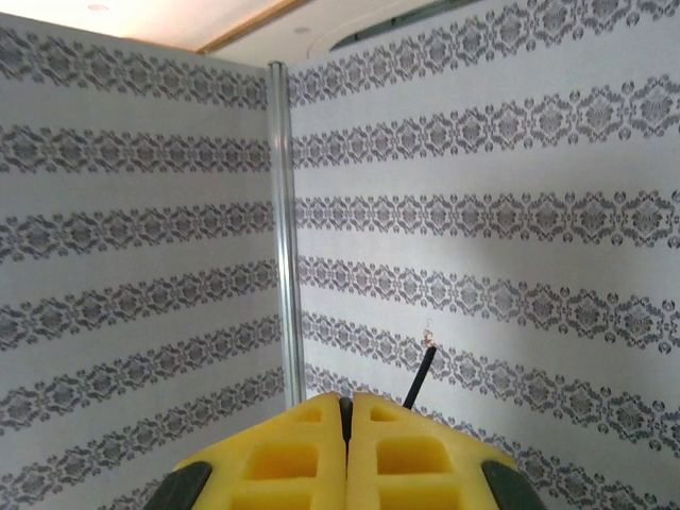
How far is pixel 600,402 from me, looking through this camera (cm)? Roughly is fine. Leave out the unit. 58
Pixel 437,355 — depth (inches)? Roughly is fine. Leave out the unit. 30
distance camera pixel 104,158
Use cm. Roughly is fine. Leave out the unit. 70
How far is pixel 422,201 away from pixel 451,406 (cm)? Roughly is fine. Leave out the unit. 38
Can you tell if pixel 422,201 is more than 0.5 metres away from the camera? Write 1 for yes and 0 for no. 1
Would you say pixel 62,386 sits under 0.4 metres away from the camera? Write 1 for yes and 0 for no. 0
